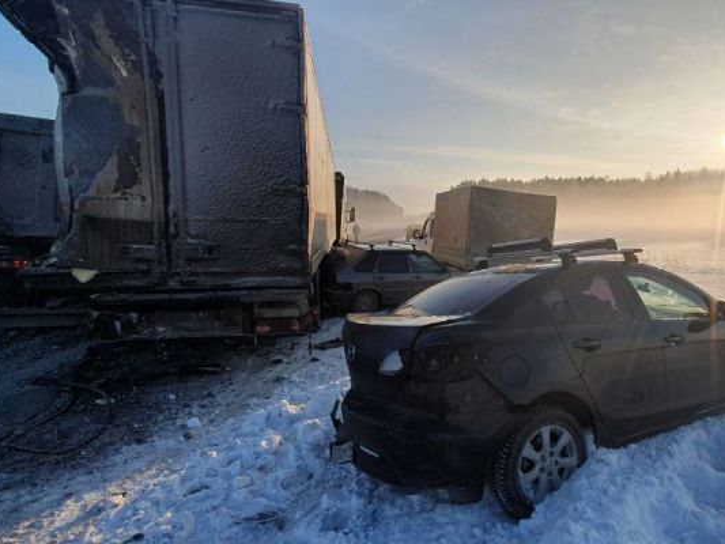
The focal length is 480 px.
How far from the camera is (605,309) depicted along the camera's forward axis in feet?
10.9

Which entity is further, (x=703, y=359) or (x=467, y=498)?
(x=703, y=359)

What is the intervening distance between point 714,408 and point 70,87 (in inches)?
260

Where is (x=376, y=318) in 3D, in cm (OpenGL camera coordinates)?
(9, -31, -318)

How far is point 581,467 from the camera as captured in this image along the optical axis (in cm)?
294

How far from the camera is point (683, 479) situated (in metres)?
2.97

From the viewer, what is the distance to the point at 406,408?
276 cm

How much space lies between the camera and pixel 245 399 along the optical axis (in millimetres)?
5292

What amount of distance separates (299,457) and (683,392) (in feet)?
9.38

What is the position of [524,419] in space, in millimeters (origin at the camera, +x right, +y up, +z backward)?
(934, -852, -2776)

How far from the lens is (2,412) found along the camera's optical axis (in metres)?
5.05

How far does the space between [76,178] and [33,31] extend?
170cm

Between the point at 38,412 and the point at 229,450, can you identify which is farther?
the point at 38,412

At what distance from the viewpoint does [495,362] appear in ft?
9.02

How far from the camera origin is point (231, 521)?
2.93 m

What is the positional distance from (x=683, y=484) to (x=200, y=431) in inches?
149

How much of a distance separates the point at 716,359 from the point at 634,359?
1049 millimetres

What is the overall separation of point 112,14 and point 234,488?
477 centimetres

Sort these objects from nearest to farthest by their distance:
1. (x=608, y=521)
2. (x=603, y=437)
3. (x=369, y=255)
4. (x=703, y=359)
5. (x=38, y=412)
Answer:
1. (x=608, y=521)
2. (x=603, y=437)
3. (x=703, y=359)
4. (x=38, y=412)
5. (x=369, y=255)

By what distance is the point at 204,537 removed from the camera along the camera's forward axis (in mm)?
2789

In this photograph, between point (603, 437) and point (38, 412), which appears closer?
point (603, 437)

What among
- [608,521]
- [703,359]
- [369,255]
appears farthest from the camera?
[369,255]

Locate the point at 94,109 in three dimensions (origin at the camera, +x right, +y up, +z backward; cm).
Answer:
(-281, 170, -498)
